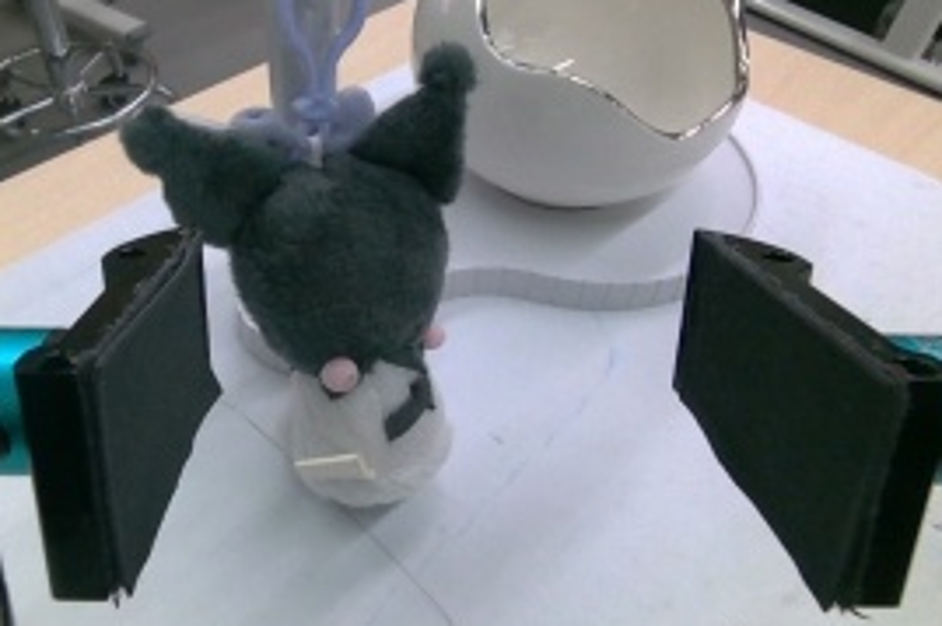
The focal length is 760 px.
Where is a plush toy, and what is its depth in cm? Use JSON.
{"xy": [316, 201], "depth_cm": 19.5}
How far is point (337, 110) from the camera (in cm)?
20.8
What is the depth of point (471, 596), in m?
0.218
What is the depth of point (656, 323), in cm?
29.5
